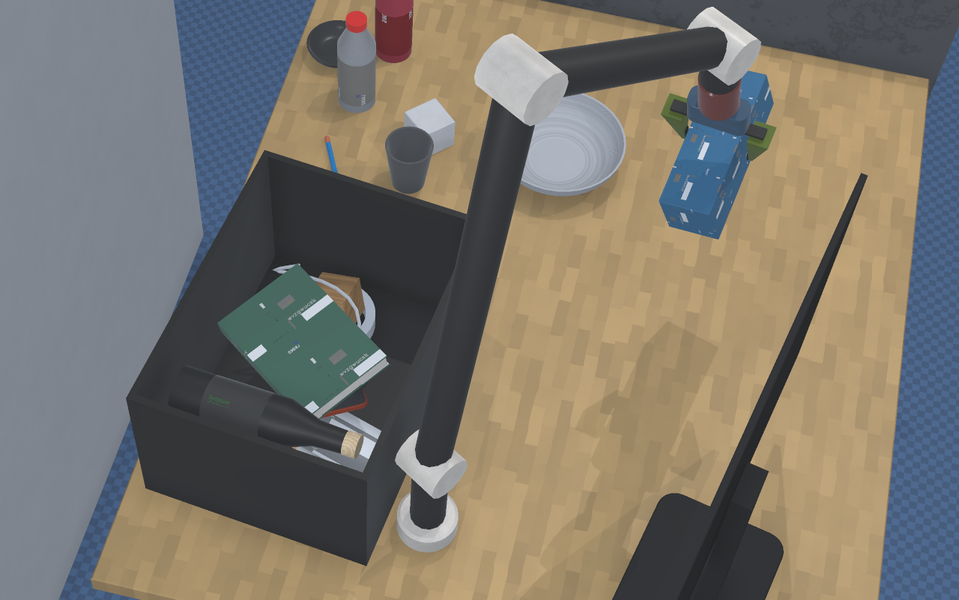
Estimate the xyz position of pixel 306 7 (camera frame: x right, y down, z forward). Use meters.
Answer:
(-0.387, -0.651, 3.829)

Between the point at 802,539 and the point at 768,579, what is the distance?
81mm

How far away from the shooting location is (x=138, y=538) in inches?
83.84

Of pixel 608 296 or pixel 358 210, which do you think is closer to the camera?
pixel 358 210

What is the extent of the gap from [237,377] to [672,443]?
1.899ft

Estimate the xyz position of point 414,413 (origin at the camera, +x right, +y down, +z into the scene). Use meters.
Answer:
(-0.080, 0.140, 2.116)

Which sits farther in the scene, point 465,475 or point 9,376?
point 9,376

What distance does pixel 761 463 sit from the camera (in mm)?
2240

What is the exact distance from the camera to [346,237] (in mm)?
2284

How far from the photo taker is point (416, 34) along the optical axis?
2.634 m

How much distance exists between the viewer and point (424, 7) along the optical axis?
8.750ft

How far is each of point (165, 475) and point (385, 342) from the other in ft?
1.186

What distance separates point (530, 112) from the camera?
154.4cm

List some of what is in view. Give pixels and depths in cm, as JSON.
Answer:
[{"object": "bowl", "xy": [574, 148], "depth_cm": 251.9}, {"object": "cup", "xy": [408, 157], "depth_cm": 246.6}]

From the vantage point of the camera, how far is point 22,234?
2.431m

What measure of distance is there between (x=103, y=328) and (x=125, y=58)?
0.477 m

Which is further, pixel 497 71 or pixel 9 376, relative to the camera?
pixel 9 376

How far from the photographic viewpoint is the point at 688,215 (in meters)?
2.034
